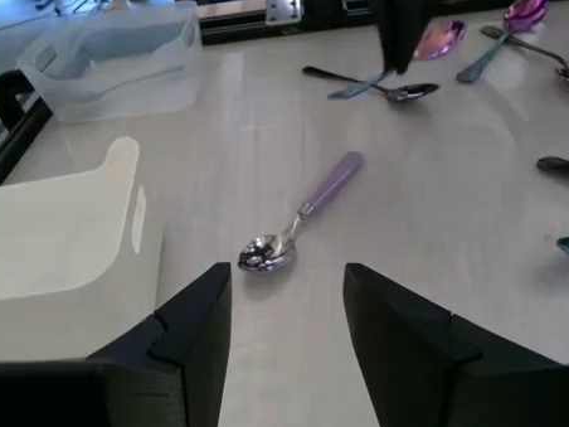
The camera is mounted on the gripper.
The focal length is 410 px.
1. After trading the spots of the silver spoon near column 270, row 251 and the black spoon near column 404, row 93, which way would the silver spoon near column 270, row 251 have moved in the picture, left or right?
A: left
B: right
B: right
2. To push the black spoon near column 404, row 93 away from the silver spoon near column 270, row 251, which side of the black spoon near column 404, row 93 does my hand go on, right or left, from the camera's view?
A: left
B: right
A: left
